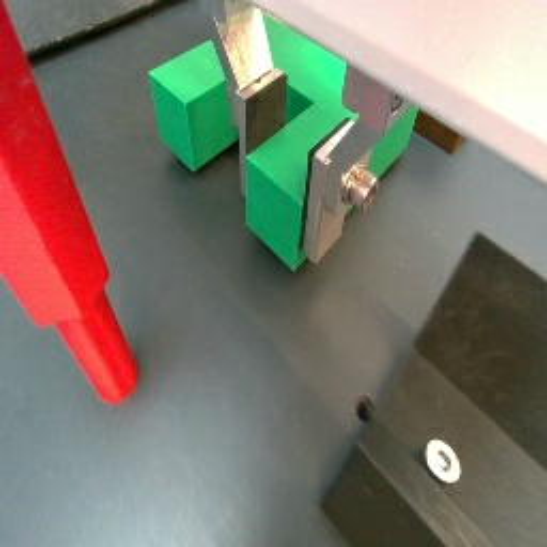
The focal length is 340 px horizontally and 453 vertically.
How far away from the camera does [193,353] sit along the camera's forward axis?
0.438ft

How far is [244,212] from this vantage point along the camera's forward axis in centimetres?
17.2

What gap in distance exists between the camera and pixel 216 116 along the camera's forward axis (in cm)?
18.8

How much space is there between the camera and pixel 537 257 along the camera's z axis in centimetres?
16.6

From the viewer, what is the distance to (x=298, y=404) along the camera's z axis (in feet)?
0.411

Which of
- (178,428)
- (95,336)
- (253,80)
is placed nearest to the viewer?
(95,336)

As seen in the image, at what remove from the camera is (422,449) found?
0.370ft

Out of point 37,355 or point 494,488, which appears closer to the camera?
point 494,488

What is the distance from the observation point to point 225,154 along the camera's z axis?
19.3 cm

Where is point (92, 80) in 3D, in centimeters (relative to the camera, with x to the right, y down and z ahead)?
(-11.9, -10.0, 22.6)

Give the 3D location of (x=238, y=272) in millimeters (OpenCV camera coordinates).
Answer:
(-13, -1, 153)

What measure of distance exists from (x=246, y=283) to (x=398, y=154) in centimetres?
10.9

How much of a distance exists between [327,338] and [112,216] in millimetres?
114

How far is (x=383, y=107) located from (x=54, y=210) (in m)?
0.088

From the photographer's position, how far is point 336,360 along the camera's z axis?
0.135 meters

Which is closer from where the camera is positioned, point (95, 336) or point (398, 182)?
point (95, 336)

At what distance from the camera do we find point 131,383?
123mm

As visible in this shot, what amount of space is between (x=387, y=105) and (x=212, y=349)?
3.57 inches

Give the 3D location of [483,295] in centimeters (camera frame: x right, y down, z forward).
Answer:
(7.7, 0.5, 11.8)

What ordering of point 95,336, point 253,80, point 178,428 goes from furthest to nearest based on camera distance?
point 253,80
point 178,428
point 95,336

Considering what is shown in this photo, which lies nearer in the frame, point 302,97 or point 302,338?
point 302,338

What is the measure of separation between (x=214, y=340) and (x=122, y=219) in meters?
0.072
